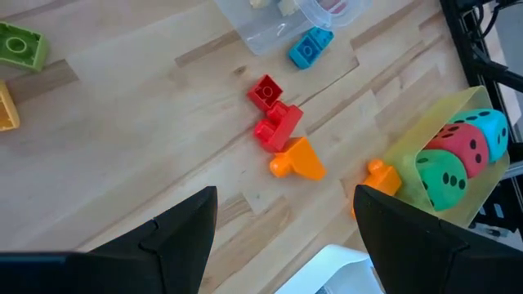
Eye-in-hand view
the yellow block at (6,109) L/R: Left
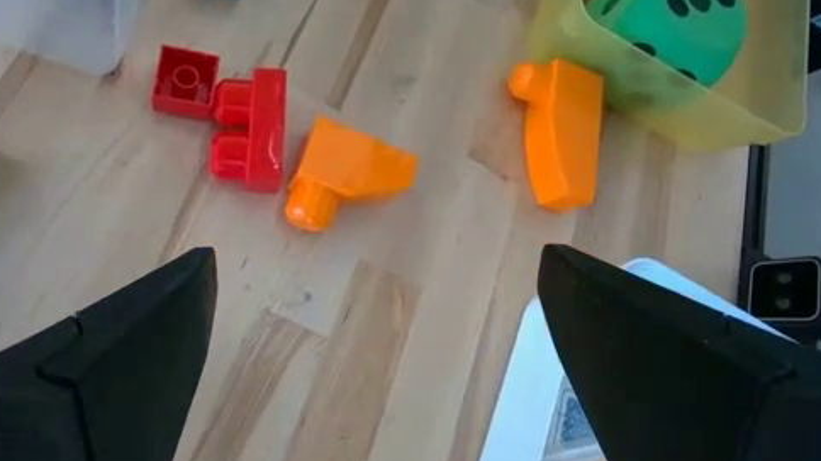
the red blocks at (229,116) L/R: Left
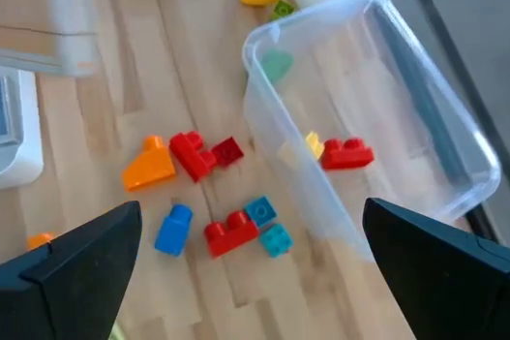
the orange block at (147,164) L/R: Left
